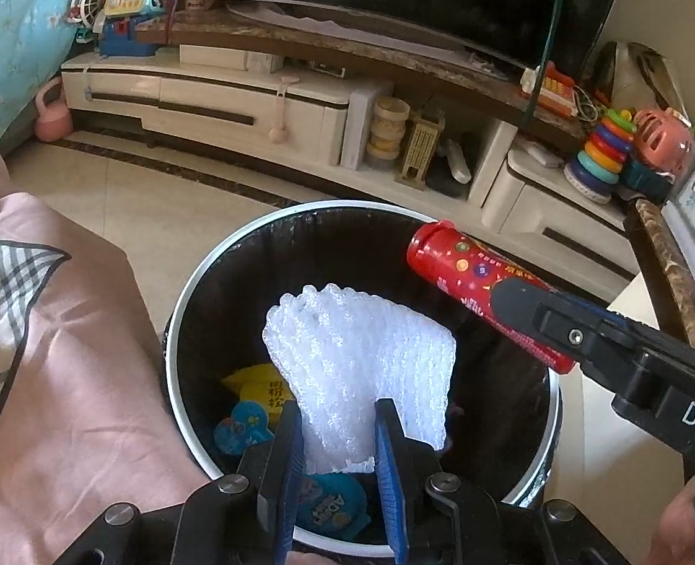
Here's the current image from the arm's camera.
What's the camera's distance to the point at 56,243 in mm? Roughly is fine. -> 232
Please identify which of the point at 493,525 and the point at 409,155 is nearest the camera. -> point at 493,525
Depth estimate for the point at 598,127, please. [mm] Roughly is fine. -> 711
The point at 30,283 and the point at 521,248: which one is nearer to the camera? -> point at 30,283
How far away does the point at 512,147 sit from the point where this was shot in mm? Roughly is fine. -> 842
